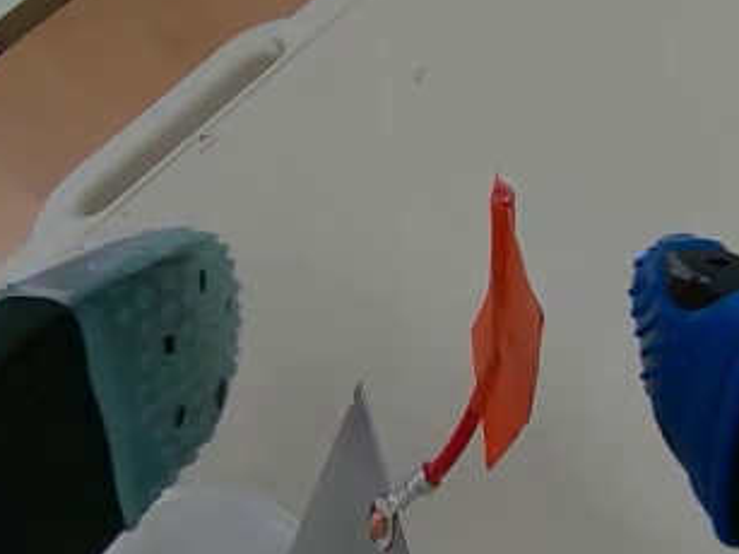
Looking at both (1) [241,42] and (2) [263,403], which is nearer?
(2) [263,403]

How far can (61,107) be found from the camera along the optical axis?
77.3 cm

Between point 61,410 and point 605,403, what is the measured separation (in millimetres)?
189

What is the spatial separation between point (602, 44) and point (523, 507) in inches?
6.93

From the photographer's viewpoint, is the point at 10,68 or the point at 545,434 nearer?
the point at 545,434

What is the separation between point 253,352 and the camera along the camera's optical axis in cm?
31.4

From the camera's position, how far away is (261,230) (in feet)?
1.117

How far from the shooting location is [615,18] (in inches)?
13.57

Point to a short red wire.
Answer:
(444, 458)

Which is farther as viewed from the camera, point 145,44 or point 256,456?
point 145,44

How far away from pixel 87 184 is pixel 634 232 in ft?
0.724

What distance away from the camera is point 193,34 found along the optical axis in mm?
777

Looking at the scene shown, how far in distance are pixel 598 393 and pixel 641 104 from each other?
111 mm

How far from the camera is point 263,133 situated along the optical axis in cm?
36.5

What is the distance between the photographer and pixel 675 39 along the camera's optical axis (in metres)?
0.330

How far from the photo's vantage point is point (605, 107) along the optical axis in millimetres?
323

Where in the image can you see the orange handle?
(509,328)

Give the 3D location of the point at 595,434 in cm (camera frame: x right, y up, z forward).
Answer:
(6.4, -4.5, 26.2)

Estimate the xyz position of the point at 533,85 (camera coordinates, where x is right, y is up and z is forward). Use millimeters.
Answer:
(60, 70, 339)
